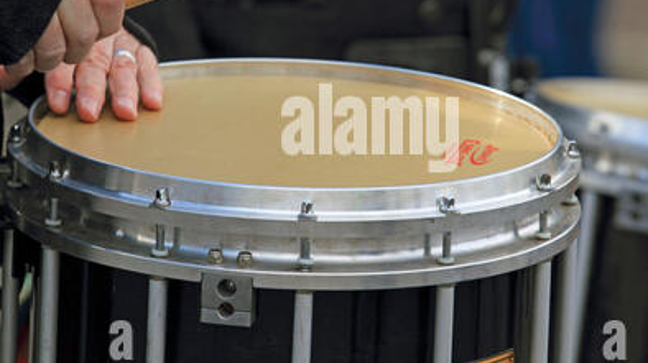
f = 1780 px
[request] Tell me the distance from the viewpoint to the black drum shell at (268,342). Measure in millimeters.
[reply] It's roughly 1137 millimeters from the lens.
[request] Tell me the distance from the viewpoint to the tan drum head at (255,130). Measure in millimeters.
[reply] It's roughly 1290 millimeters from the lens.
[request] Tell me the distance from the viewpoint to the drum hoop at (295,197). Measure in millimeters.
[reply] It's roughly 1133 millimeters from the lens.
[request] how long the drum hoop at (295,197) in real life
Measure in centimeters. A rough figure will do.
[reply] Estimated 37 centimeters.
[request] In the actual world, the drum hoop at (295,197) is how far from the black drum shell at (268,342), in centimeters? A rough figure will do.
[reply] Just about 9 centimeters.
